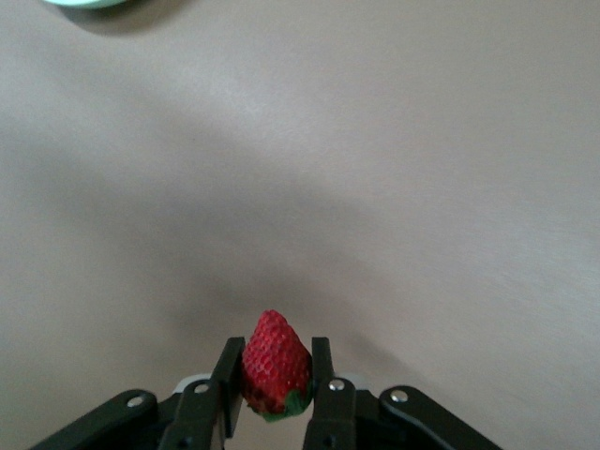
gripper opening for the strawberry (centimeters): 3
the strawberry tip-to-tip length (centimeters): 4
the strawberry camera range (centimeters): 13
